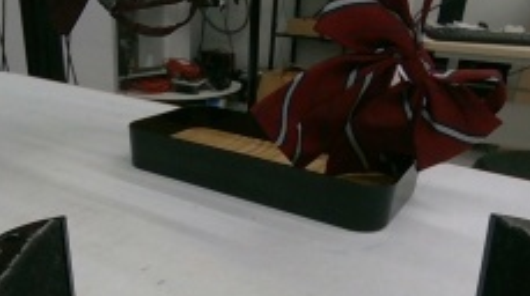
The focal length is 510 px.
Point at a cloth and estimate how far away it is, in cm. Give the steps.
Location: (380, 112)
Opposite edges: (292, 164), (421, 51)
Apparent span = sqrt((421 - 292)**2 + (164 - 51)**2) = 171 px
True span ~ 9.5 cm
Distance from the camera = focal length * true span / apparent span = 510 * 9.5 / 171 = 28.3 cm
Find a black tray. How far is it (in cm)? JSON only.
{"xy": [339, 202], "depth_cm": 29.4}
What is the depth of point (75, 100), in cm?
55.8
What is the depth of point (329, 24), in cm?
26.9
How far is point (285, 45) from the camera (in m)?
3.07
